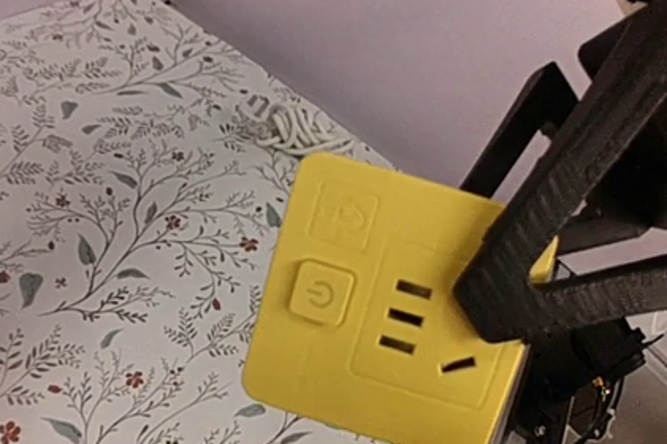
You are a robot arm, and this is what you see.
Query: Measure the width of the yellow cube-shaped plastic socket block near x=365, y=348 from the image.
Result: I'd put it at 57 mm.
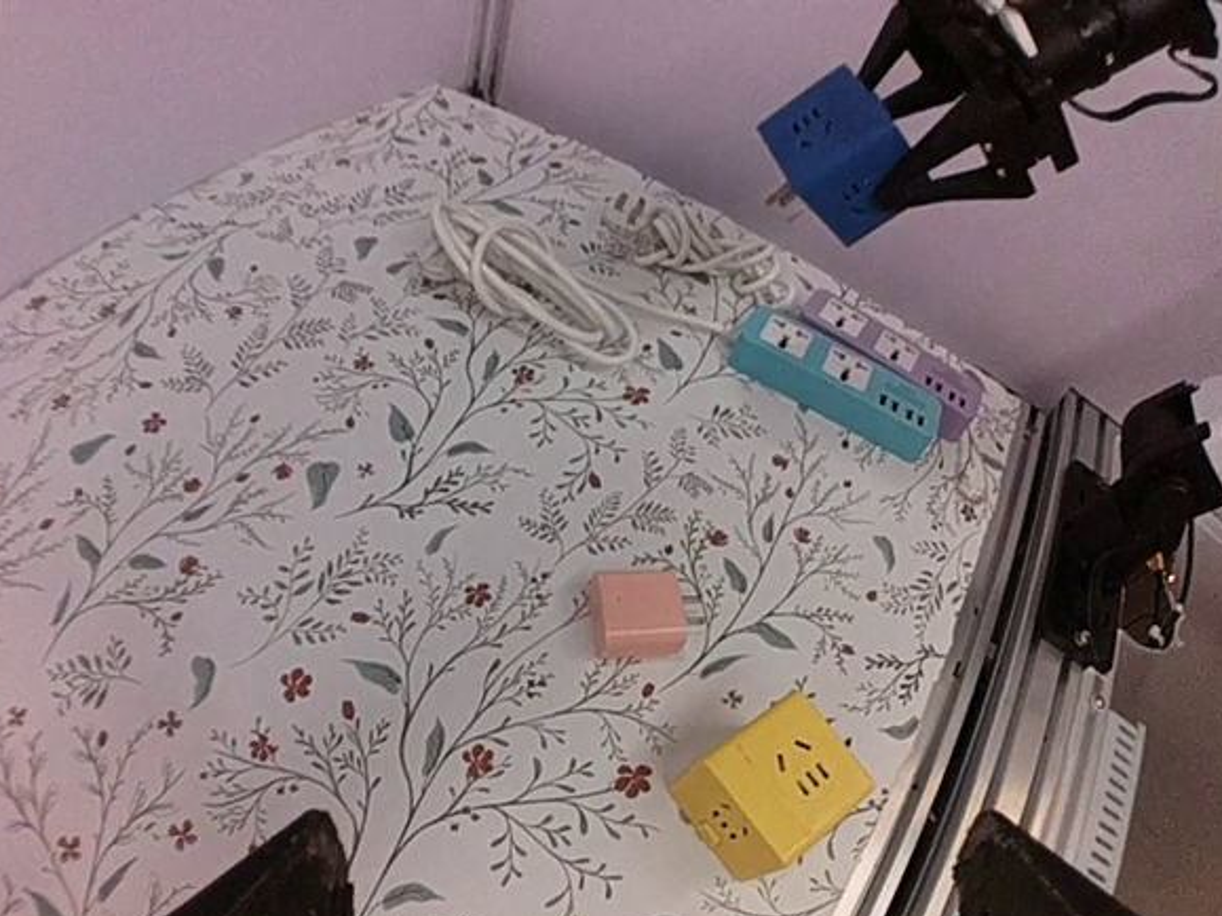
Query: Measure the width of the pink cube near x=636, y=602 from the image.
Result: I'd put it at 45 mm.
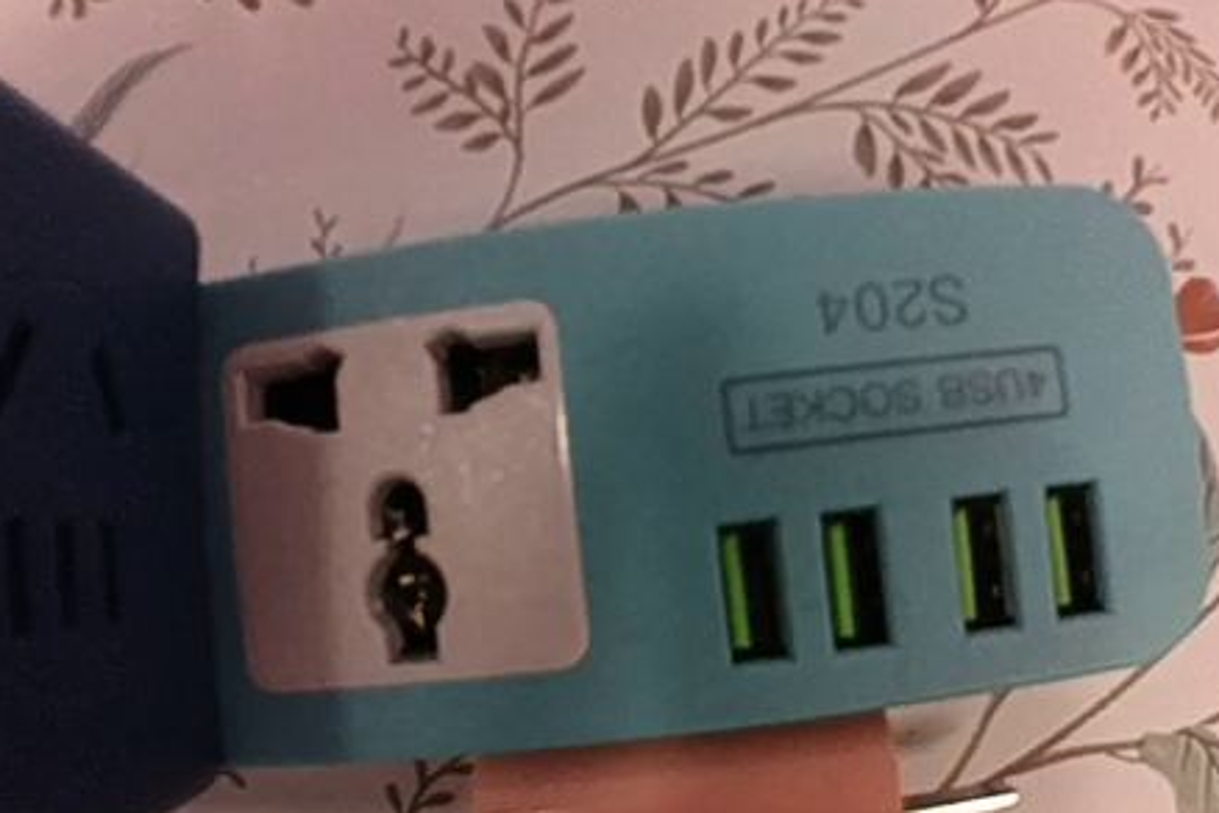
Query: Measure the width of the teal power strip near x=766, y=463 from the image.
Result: I'd put it at 47 mm.
